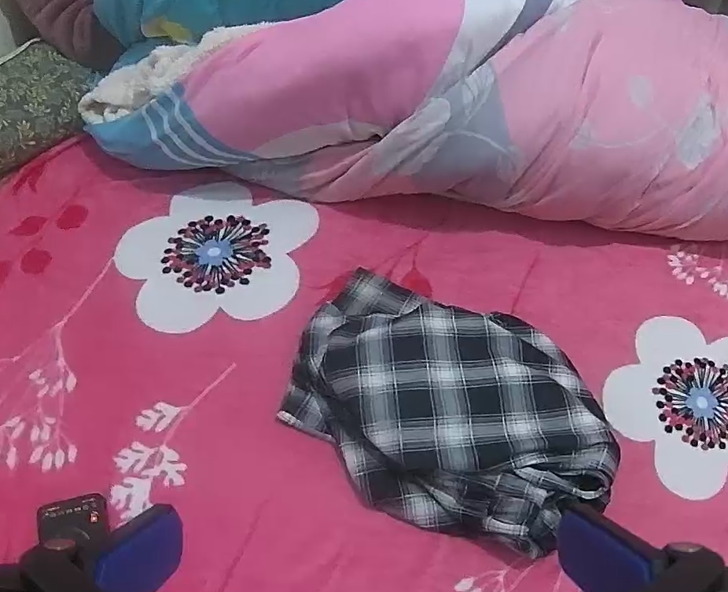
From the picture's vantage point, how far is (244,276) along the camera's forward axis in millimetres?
688

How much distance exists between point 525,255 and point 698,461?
333mm

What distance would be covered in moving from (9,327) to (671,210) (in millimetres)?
852

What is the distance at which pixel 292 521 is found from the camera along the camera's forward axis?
1.686 ft

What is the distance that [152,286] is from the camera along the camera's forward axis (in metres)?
0.68

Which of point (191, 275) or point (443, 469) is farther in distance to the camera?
point (191, 275)

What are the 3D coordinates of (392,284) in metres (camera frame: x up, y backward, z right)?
(0.013, -0.684, 0.033)

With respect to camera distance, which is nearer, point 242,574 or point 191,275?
point 242,574

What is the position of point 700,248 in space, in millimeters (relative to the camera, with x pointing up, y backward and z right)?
(81, -764, 492)

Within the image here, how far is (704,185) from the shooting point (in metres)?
0.67

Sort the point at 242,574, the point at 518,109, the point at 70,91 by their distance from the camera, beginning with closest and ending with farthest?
the point at 242,574 → the point at 518,109 → the point at 70,91

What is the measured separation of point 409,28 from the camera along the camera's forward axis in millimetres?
586

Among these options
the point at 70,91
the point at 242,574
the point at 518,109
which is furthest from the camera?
the point at 70,91

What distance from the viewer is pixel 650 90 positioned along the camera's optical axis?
62.5 cm

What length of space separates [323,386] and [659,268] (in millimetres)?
485

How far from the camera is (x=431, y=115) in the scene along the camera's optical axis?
0.63 m

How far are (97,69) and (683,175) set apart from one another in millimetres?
882

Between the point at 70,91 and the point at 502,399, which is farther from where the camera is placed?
the point at 70,91

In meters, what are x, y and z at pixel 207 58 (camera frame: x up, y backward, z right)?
(0.276, -0.623, -0.178)

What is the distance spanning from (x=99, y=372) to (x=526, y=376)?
45.3 cm

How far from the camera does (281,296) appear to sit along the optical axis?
2.213 feet

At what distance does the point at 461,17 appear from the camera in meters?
0.59

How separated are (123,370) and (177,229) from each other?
0.21m
